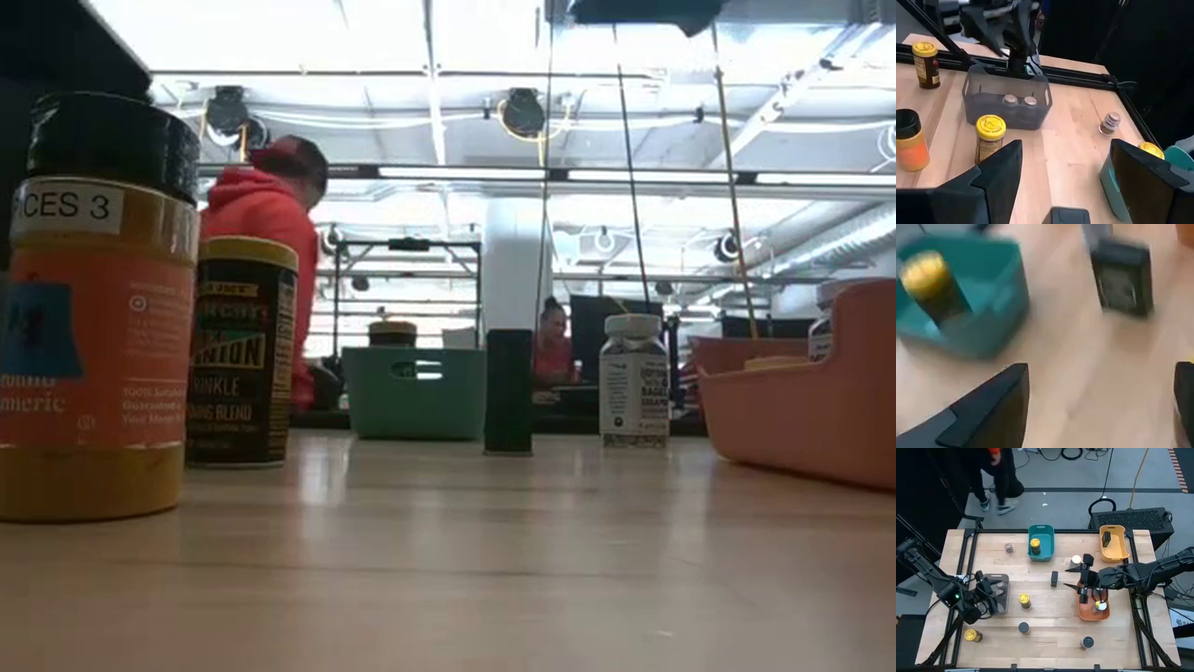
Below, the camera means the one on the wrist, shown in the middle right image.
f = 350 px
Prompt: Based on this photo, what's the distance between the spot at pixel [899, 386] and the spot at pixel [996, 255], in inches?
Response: 7.8

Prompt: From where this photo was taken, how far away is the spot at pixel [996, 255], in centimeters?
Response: 44.6

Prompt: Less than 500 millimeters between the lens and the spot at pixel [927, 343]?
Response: yes

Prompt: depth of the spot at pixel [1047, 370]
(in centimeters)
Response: 37.9

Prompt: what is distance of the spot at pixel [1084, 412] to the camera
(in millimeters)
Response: 334

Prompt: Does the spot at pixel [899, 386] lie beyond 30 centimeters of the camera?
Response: yes

